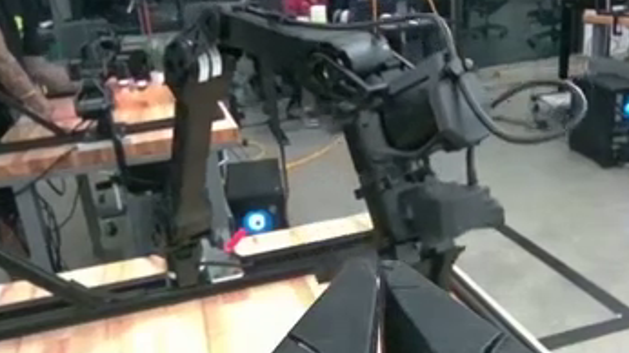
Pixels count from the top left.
| distance to the point at [500, 20] minus distance to the point at [24, 252] | 3.12 m |
| the point at [115, 221] to the point at [500, 20] dist | 3.80 m |
| spatial distance the point at [595, 206] to the point at [24, 252] | 2.65 m |
| sensor-to-point at [626, 197] distance | 3.10 m |
